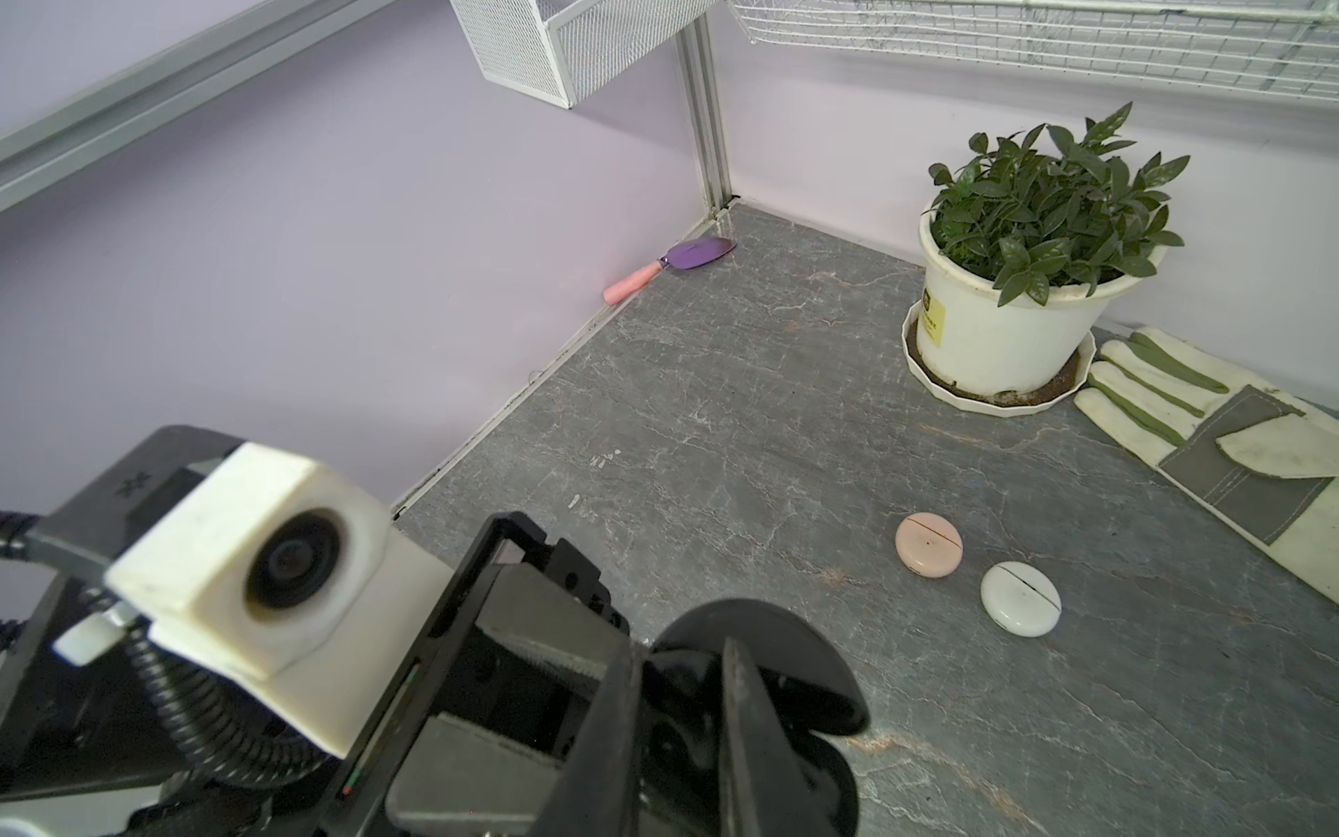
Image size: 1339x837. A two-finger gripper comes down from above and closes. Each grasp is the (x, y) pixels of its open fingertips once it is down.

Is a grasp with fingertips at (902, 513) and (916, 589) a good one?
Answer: Yes

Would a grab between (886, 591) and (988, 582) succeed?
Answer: No

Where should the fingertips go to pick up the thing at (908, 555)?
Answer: [[885, 527], [970, 574]]

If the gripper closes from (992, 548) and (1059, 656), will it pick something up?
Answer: Yes

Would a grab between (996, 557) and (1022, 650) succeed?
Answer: Yes

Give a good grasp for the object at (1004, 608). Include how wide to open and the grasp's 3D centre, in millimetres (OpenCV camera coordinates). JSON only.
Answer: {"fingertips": [[976, 561], [1061, 645]], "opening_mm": 70, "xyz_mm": [261, 144, 362]}

